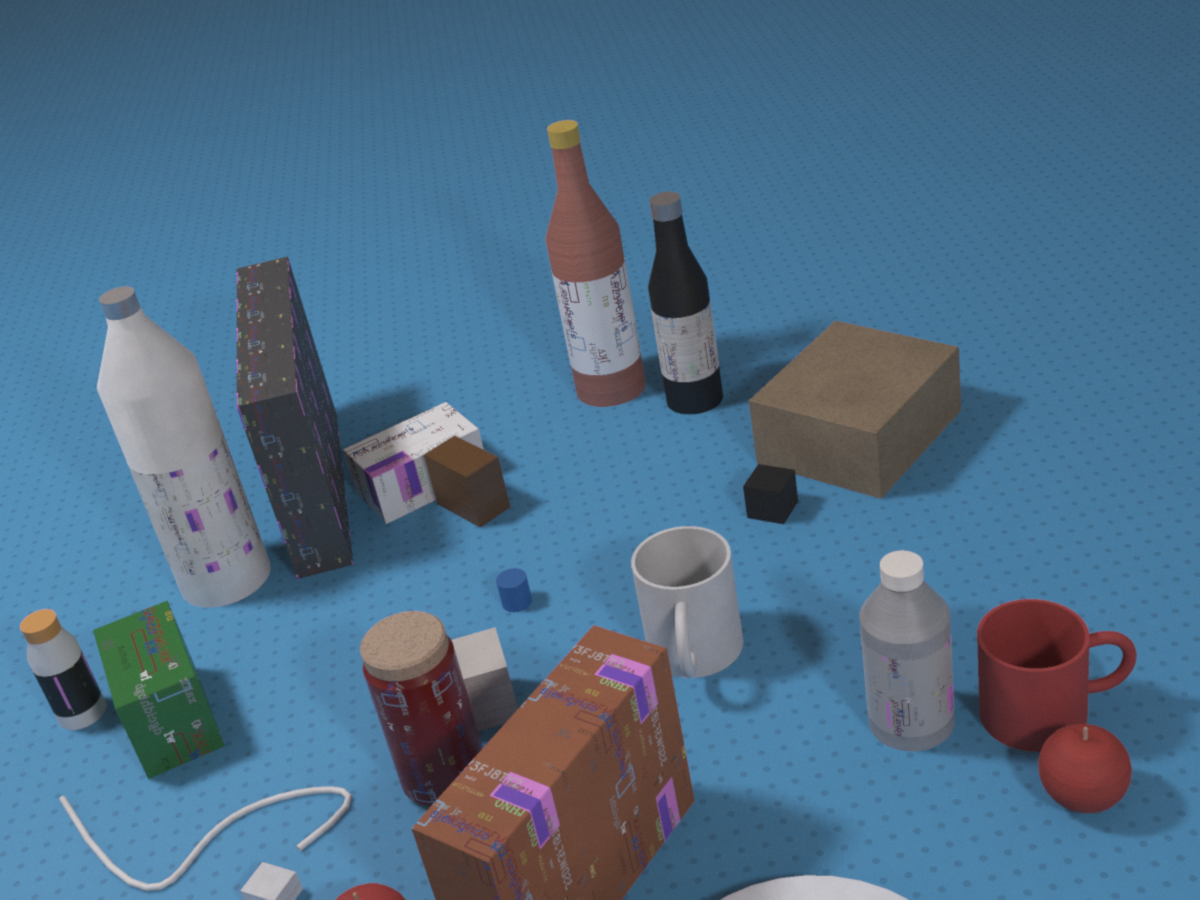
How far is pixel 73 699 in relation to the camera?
1.28 m

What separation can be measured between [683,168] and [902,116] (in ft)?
1.04

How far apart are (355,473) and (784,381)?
434mm

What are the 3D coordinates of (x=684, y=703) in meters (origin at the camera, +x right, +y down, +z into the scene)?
(0.068, 0.203, 1.200)

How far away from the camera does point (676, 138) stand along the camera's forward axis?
7.074ft

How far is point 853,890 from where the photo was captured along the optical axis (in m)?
1.00

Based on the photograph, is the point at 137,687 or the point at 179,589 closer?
the point at 137,687

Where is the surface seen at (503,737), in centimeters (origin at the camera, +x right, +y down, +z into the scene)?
(-6.3, 18.8, 98.2)

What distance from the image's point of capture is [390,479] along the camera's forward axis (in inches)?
57.28

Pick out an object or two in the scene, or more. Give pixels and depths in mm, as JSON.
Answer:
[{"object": "mug", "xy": [691, 610], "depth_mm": 1183}, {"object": "cylinder", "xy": [514, 590], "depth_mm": 1316}]

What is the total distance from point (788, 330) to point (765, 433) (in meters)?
0.26

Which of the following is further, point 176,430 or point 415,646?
point 176,430

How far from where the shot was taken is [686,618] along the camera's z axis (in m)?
1.16

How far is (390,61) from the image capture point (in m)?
2.65

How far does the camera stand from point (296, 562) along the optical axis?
1412mm

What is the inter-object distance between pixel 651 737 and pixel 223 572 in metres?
0.53

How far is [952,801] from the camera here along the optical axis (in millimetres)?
1074

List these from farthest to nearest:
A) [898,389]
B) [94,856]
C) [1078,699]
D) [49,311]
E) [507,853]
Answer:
[49,311]
[898,389]
[94,856]
[1078,699]
[507,853]
